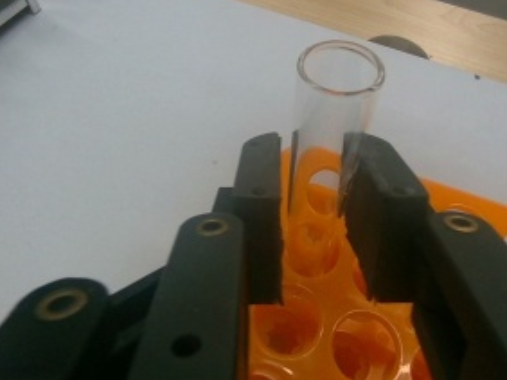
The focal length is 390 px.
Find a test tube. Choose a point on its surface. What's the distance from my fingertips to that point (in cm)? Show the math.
Where the fingertips would meet: pixel (316, 193), depth ≈ 11.2 cm
Test tube: pixel (340, 67), depth ≈ 7.4 cm
Forward = object depth − fingertip depth = 7.4 − 11.2 = -3.8 cm
Right of the fingertips ≈ 0.2 cm
Down from the fingertips ≈ -2.6 cm
Straight-line distance = √(forward² + right² + down²) = √((-3.8)² + 0.2² + (-2.6)²) = 4.6 cm
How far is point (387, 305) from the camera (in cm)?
11.1
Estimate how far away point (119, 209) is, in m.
0.173
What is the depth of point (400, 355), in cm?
10.5
